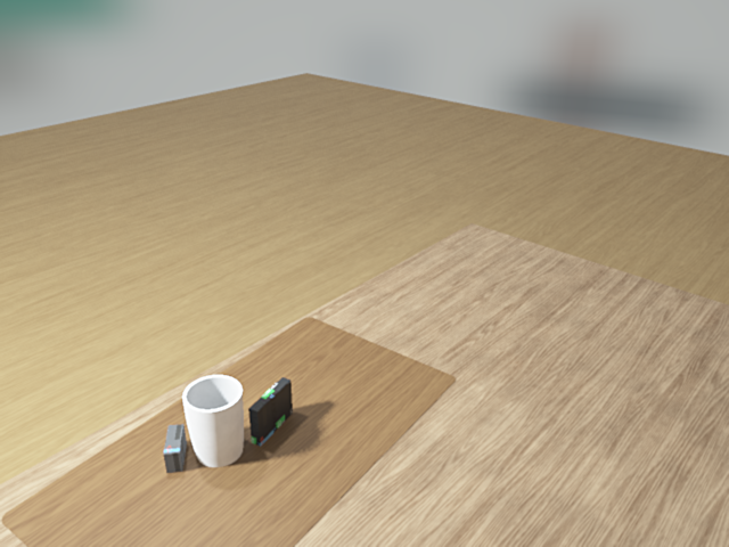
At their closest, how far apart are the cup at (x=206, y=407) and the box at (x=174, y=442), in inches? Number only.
0.5

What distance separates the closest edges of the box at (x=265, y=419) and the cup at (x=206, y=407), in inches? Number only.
0.3

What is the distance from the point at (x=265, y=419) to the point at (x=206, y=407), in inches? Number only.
3.4

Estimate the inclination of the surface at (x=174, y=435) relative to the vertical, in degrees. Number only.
89

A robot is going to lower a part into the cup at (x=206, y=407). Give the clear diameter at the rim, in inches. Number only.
2.8

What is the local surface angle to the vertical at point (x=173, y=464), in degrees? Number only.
0

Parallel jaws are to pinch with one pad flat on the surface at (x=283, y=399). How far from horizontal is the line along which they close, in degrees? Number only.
0

